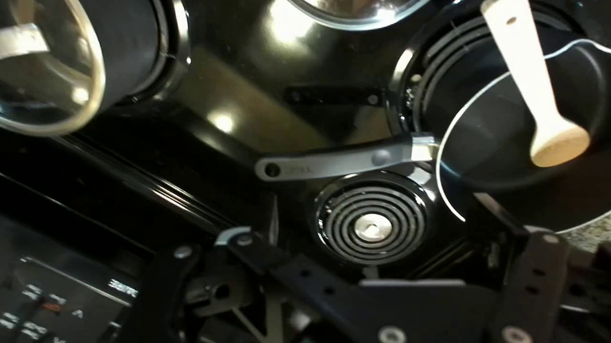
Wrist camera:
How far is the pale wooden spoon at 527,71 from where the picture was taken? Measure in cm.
approx. 27.9 centimeters
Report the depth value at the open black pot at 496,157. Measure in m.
approx. 0.443 meters
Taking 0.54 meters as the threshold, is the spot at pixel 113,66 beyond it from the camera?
nope
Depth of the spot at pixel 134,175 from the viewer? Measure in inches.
approx. 20.2 inches
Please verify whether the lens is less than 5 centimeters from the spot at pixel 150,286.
nope
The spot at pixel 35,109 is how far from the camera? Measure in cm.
approx. 33.5 centimeters
